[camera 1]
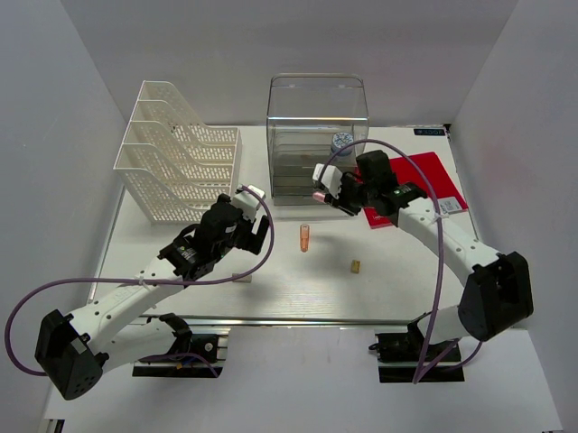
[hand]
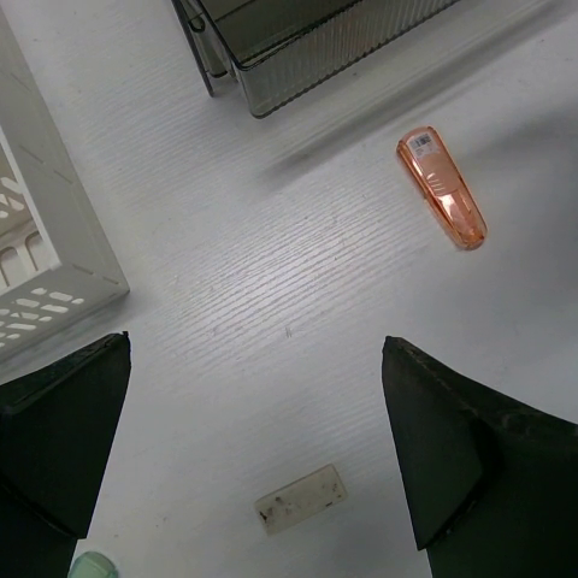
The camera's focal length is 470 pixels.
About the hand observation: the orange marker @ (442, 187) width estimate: 2.7 centimeters
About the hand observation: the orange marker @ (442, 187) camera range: 30.4 centimeters
